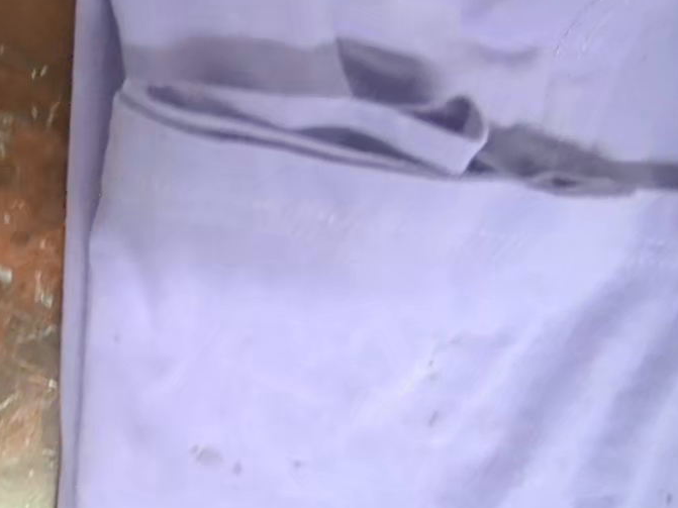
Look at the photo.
Let me know the depth of the cloth near (392, 397). Use cm. Reply in plain English.
=> The camera sees the cloth near (392, 397) at a depth of 21.6 centimeters.
What's the camera's distance to the surface at (179, 147)? Use cm. Reply in plain English.
=> The surface at (179, 147) has a depth from the camera of 15.5 centimeters.
For the surface at (517, 81) and the surface at (310, 319), whose distance to the camera is larger? Reply in plain English.
=> Given the surface at (517, 81) and the surface at (310, 319), the farther one from the lens is the surface at (517, 81).
Need depth of the surface at (536, 316) from the camera. Use cm. Reply in plain English.
=> The depth at the surface at (536, 316) is 23.5 centimeters.
what depth is the surface at (135, 485) at
Use cm. Reply in plain English.
=> Seen from the camera, the surface at (135, 485) lies at a depth of 18.1 centimeters.
depth from camera for the surface at (511, 256)
Use cm. Reply in plain English.
=> Relative to the camera, the surface at (511, 256) sits at a depth of 21.4 centimeters.
